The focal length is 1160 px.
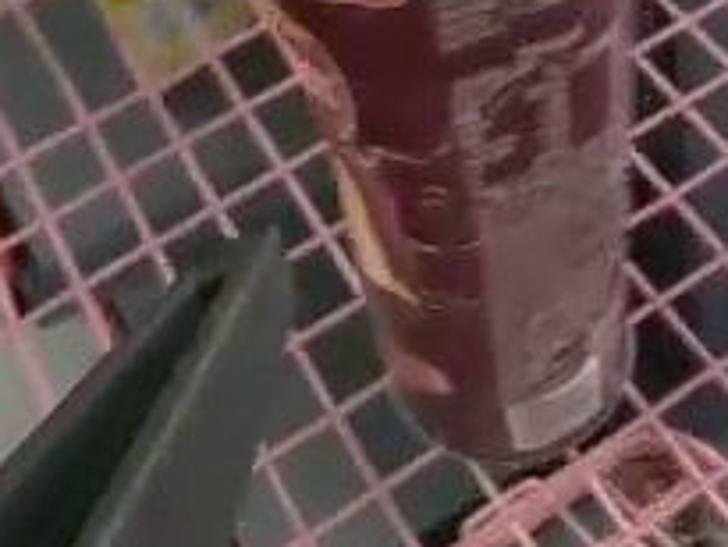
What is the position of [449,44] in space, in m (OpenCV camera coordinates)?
(0.012, -0.031, 0.162)

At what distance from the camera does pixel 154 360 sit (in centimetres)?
10.9

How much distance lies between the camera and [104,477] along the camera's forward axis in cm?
10.1

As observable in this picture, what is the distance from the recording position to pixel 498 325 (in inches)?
9.07

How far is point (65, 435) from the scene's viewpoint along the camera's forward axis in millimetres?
100

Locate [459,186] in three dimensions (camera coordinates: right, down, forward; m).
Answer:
(0.016, -0.014, 0.192)

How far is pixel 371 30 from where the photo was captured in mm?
162

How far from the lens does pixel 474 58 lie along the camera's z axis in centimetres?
16.5

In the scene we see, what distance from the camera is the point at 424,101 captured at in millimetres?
174

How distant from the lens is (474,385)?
9.99 inches

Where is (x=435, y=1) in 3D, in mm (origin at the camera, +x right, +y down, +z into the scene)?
(10, -35, 156)

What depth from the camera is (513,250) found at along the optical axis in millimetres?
209
